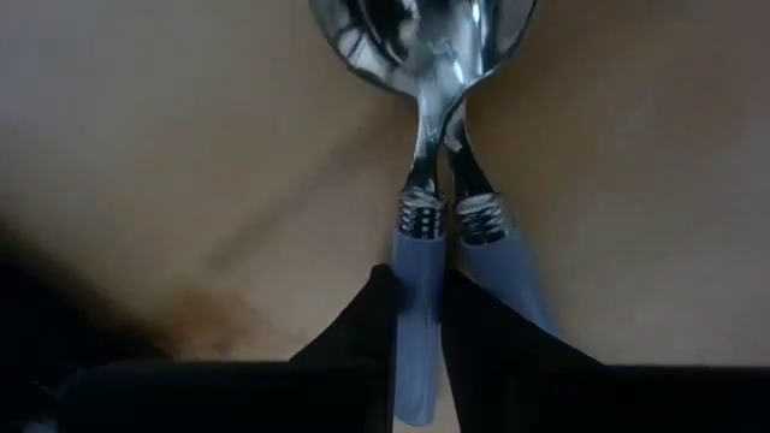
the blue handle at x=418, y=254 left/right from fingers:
0.3 centimeters to the left
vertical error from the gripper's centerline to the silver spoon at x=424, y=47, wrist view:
6.1 centimeters up
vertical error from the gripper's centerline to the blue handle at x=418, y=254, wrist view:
1.7 centimeters up
